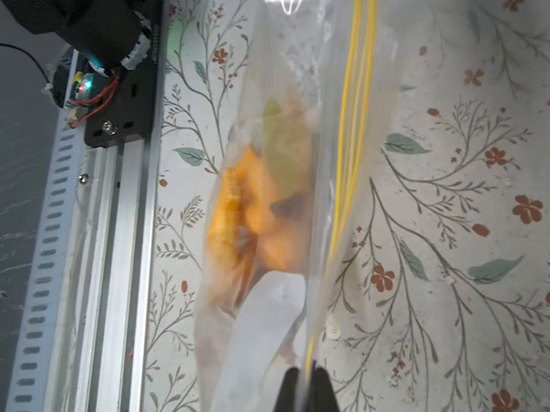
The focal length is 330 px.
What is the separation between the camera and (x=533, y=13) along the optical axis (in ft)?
0.674

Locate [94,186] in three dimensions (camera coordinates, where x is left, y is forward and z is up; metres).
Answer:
(0.161, 0.318, 0.016)

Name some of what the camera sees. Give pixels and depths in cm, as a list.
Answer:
- yellow-orange cookies [247,212]: 23.9 cm

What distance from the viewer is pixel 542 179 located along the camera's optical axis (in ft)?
0.591

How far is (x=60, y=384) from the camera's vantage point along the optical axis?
27.7 cm

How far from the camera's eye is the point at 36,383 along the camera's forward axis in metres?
0.286

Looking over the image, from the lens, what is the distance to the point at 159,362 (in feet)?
0.818

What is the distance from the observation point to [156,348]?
253 millimetres

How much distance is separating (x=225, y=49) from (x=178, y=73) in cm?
5.0

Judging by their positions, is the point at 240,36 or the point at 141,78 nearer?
the point at 240,36

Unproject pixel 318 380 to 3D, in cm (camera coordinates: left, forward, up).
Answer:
(-1.1, 7.9, -3.9)

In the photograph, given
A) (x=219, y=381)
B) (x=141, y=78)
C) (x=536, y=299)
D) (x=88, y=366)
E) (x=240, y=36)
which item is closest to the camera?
(x=536, y=299)

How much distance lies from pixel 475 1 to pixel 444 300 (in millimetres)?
200

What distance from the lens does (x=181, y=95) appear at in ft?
1.014

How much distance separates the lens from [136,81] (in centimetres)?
32.2

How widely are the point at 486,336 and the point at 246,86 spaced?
0.235m

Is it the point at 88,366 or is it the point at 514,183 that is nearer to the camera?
the point at 514,183

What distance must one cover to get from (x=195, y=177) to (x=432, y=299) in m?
0.196
